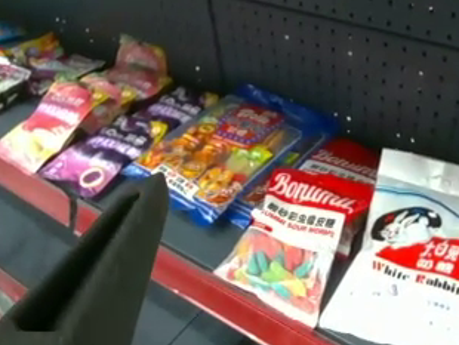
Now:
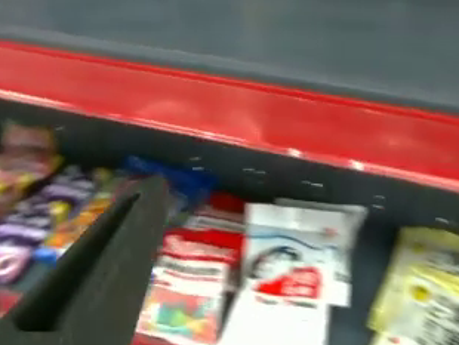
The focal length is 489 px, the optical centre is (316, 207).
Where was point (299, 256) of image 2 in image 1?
[442, 223]
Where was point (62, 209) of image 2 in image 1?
[161, 130]
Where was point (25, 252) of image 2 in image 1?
[115, 168]
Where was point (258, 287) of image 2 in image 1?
[383, 253]
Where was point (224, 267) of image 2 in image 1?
[341, 220]
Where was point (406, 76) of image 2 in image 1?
out of view
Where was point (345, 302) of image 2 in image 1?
out of view
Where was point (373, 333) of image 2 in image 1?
out of view
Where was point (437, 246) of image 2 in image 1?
out of view
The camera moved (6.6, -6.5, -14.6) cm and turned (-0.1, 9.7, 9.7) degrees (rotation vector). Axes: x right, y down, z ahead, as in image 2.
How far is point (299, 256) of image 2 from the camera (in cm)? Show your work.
Match in image 1: (442, 223)
Lens distortion: small
Corrected for the turn = (442, 223) rotated by (0.1, -9.7, -9.7) degrees = (358, 208)
Shift in x = 358 - 299 = 59 px
Pixels from centre = 358 - 316 = 42 px
Depth = (focal length * move right - pixels from centre * move ahead) / shift = (489 * 6.6 - 42 * (-14.6)) / 59 = (3227.4 - (-613.2)) / 59 = 3840.6 / 59 = 65.1 cm
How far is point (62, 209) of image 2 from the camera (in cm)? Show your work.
Match in image 1: (161, 130)
Lens distortion: small
Corrected for the turn = (161, 130) rotated by (0.1, -9.7, -9.7) degrees = (52, 160)
Shift in y = 160 - 209 = -49 px
Pixels from centre = 160 - 207 = -47 px
Depth = (focal length * move down - pixels from centre * move ahead) / shift = (489 * (-6.5) - (-47) * (-14.6)) / (-49) = (-3178.5 - 686.2) / (-49) = -3864.7 / (-49) = 78.9 cm
